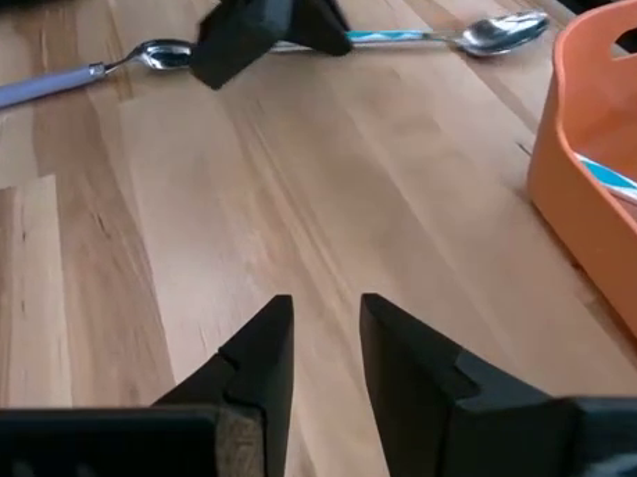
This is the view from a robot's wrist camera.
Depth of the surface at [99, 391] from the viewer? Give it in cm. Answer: That's 19cm.
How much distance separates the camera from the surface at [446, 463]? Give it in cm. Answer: The camera is 6cm from the surface at [446, 463].
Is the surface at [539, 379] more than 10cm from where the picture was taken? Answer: Yes
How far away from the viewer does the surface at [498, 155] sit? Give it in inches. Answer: Close to 10in.
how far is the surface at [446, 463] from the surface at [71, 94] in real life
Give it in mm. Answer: Around 326mm.
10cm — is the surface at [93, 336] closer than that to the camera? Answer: No
